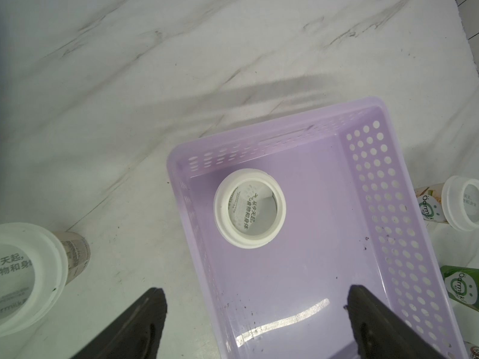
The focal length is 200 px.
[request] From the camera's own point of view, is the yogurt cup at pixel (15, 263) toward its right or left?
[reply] Left
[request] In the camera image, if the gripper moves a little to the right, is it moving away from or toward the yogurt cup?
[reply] Away from
